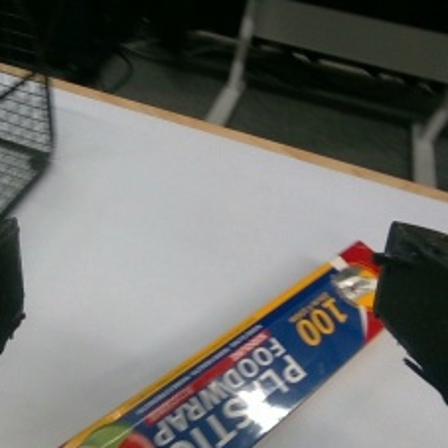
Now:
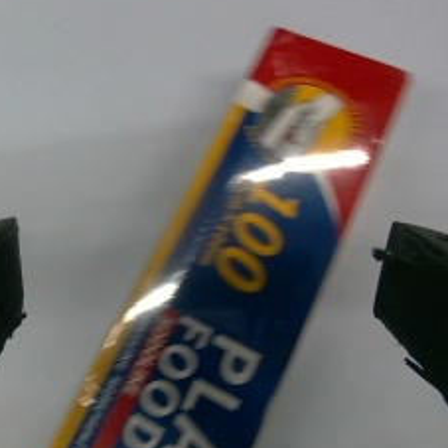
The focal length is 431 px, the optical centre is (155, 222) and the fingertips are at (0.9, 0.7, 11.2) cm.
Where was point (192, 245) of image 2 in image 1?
[286, 312]
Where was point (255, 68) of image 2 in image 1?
[343, 253]
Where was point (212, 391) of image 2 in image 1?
[275, 378]
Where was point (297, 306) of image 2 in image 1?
[333, 362]
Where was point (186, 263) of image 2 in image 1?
[281, 318]
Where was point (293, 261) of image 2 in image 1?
[337, 341]
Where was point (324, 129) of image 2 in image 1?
[369, 292]
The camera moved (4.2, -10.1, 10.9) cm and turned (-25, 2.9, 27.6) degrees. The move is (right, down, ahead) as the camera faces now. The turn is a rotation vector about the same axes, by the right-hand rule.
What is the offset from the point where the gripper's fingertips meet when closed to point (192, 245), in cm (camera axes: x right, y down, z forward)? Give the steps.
Match in image 1: (286, 312)
Lens distortion: small
Without the rotation = (286, 312) rotated by (25, -2.9, -27.6) degrees = (249, 60)
Disparity in y = 60 - 245 = -185 px
Pixels from centre = 60 - 222 = -162 px
Depth = (focal length * move down - pixels from centre * move ahead) / disparity = (431 * (-10.1) - (-162) * 10.9) / (-185) = (-4353.1 - (-1765.8)) / (-185) = -2587.3 / (-185) = 14.0 cm
Right of the camera = (x - centre x) * depth / focal length = (192 - 155) * 14.0 / 431 = 1.2 cm
Down from the camera = (y - centre y) * depth / focal length = (245 - 222) * 14.0 / 431 = 0.7 cm
From the fingertips = (right, down, depth) - fingertips = (1.2, 0.7, 14.0) - (0.9, 0.7, 11.2) = (0.3, 0.0, 2.8) cm
Is that point where the fingertips would close? no
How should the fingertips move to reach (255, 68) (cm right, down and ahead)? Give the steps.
Match in image 1: (343, 253)
Lens distortion: small
Without the rotation = (343, 253) rotated by (25, -2.9, -27.6) degrees = (282, -32)
Disparity in y = -32 - 68 = -100 px
Pixels from centre = -32 - 222 = -254 px
Depth = (focal length * move down - pixels from centre * move ahead) / disparity = (431 * (-10.1) - (-254) * 10.9) / (-100) = (-4353.1 - (-2768.6)) / (-100) = -1584.5 / (-100) = 15.8 cm
Right of the camera = (x - centre x) * depth / focal length = (255 - 155) * 15.8 / 431 = 3.7 cm
Down from the camera = (y - centre y) * depth / focal length = (68 - 222) * 15.8 / 431 = -5.6 cm
From the fingertips = (right, down, depth) - fingertips = (3.7, -5.6, 15.8) - (0.9, 0.7, 11.2) = (2.8, -6.3, 4.6) cm
Is that point where the fingertips would close? no
